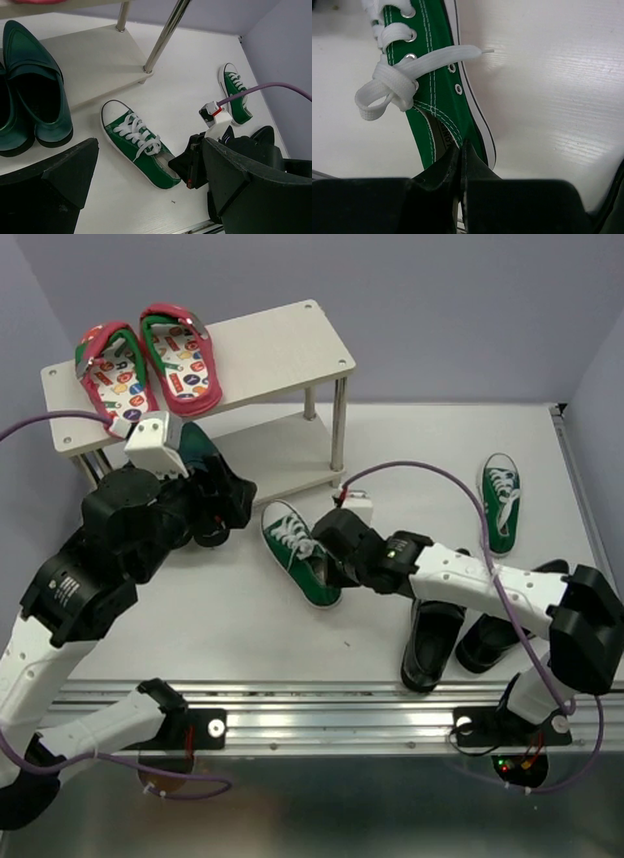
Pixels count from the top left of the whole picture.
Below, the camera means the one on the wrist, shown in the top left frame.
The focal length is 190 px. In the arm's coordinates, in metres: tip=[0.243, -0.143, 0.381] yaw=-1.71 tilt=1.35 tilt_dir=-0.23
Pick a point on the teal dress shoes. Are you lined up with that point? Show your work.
Teal dress shoes: at (36, 83)
Where the gripper would land if lowered vertically: (101, 186)
Error right in the image: about -0.154 m
Error up in the image: about 0.168 m
Image right, in the arm's axes = (cos(yaw), sin(yaw)) = (cos(-1.71), sin(-1.71)) = (-0.139, -0.990)
Image up, in the arm's axes = (-sin(yaw), cos(yaw)) = (0.990, -0.139)
Move = error right * image right + error up * image up = -0.154 * (-0.139, -0.990) + 0.168 * (0.990, -0.139) = (0.188, 0.129) m
Target = tip + move = (0.243, -0.143) + (0.188, 0.129) = (0.431, -0.014) m
Length of the move = sqrt(0.188^2 + 0.129^2) = 0.228 m
Lined up (within 0.02 m)? 0.228 >= 0.02, so no
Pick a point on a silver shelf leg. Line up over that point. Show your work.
Silver shelf leg: at (163, 36)
Where the gripper would land if lowered vertically: (101, 186)
Error right in the image: about 0.083 m
Error up in the image: about 0.315 m
Image right, in the arm's axes = (cos(yaw), sin(yaw)) = (cos(-1.71), sin(-1.71)) = (-0.139, -0.990)
Image up, in the arm's axes = (-sin(yaw), cos(yaw)) = (0.990, -0.139)
Move = error right * image right + error up * image up = 0.083 * (-0.139, -0.990) + 0.315 * (0.990, -0.139) = (0.300, -0.126) m
Target = tip + move = (0.243, -0.143) + (0.300, -0.126) = (0.543, -0.269) m
Length of the move = sqrt(0.300^2 + (-0.126)^2) = 0.325 m
Lined up already (within 0.02 m)? 0.325 >= 0.02, so no
